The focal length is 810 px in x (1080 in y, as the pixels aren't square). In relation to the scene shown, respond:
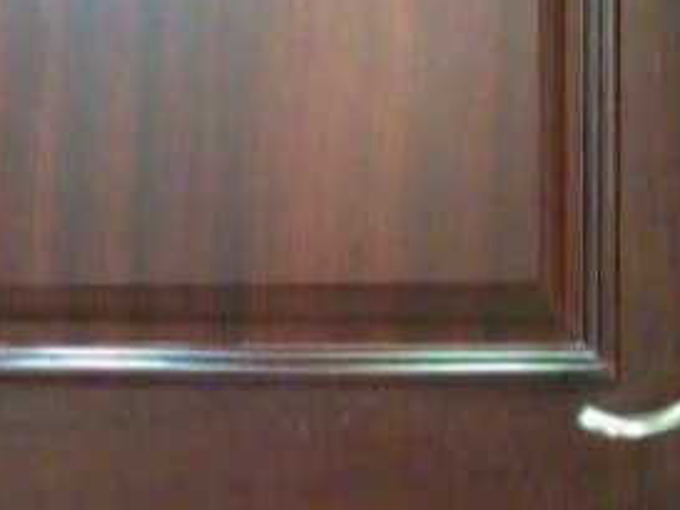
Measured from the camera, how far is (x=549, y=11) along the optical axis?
1.774 feet

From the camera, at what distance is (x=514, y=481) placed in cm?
51.6

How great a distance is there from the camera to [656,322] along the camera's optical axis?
20.73 inches

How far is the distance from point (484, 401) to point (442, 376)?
2.9 centimetres

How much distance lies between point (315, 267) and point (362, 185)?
49 mm

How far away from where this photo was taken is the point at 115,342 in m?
0.520

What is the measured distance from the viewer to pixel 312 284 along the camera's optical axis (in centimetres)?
52.5

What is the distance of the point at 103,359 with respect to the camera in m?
0.517

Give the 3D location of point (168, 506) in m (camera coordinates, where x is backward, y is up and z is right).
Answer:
(-0.511, -0.123, -0.112)

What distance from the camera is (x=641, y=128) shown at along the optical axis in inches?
21.07

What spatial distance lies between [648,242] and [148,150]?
0.319 meters

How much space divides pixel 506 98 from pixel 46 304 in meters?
0.314

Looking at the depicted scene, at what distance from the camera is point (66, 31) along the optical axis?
536mm

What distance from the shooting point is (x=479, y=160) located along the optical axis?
1.747 feet

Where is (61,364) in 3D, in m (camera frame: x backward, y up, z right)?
(-0.517, -0.054, -0.185)

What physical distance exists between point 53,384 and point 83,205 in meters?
0.092

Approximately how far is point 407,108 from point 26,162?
0.252 meters

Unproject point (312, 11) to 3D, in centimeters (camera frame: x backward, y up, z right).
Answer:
(-53.9, 11.7, -2.0)
